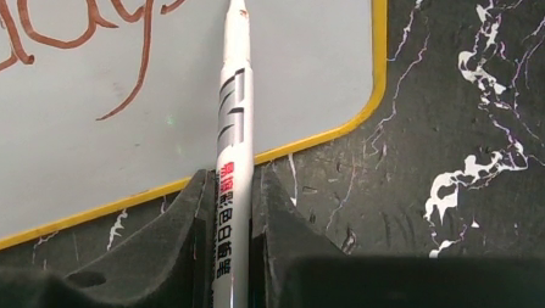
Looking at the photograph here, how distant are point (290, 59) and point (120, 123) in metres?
0.070

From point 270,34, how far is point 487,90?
153mm

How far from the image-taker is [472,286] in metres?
0.034

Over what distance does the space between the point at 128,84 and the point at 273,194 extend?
0.088m

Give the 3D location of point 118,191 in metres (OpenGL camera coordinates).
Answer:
(-0.067, -0.016, -0.231)

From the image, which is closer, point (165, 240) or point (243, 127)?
point (165, 240)

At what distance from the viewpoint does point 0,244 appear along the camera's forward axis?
23.5 centimetres

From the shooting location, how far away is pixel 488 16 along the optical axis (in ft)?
0.950

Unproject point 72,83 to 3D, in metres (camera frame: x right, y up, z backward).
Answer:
(-0.070, 0.025, -0.181)

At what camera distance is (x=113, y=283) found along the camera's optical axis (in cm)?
7.3

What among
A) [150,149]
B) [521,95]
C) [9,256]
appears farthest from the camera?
[521,95]

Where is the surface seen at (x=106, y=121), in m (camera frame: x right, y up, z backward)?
(-0.063, 0.013, -0.198)

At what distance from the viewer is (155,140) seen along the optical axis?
214 millimetres

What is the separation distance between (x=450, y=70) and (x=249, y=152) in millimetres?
181

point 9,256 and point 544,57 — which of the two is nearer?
point 9,256

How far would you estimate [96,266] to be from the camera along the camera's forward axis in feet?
0.276

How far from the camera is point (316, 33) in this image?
19.3 centimetres

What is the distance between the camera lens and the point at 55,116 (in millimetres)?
190

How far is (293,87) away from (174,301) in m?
0.149

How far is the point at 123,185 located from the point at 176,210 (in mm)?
124

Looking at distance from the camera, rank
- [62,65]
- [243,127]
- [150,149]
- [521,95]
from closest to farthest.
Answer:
[243,127] → [62,65] → [150,149] → [521,95]

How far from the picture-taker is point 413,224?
0.278m
